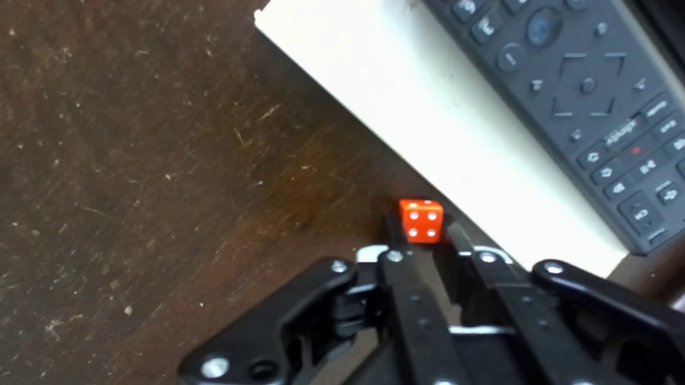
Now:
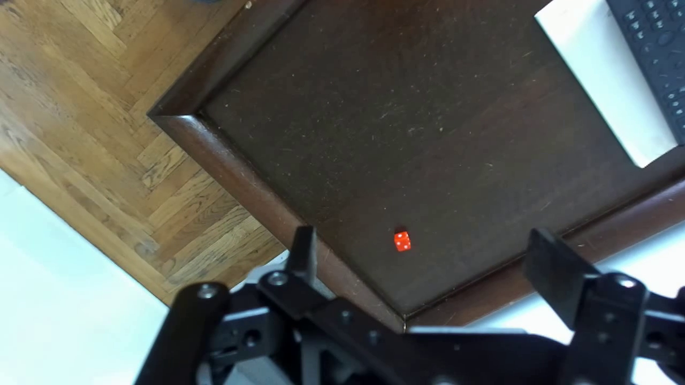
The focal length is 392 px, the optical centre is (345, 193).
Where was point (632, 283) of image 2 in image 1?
on the gripper
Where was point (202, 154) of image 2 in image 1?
out of view
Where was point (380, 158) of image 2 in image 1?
out of view
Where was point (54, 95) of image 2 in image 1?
out of view
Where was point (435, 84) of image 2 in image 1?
[76, 208]
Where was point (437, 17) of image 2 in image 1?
[19, 50]
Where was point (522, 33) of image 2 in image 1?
[241, 68]
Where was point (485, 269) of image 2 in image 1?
out of view
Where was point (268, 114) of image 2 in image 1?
out of view
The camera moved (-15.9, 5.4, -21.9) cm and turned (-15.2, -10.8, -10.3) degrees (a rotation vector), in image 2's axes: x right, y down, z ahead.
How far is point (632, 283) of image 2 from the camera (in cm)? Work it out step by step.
In image 1: it moves with the camera, so can't triangulate
Depth by eye: about 11.4 cm
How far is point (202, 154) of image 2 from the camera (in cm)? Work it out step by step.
In image 1: out of view, so can't triangulate
Depth by eye: about 42.2 cm
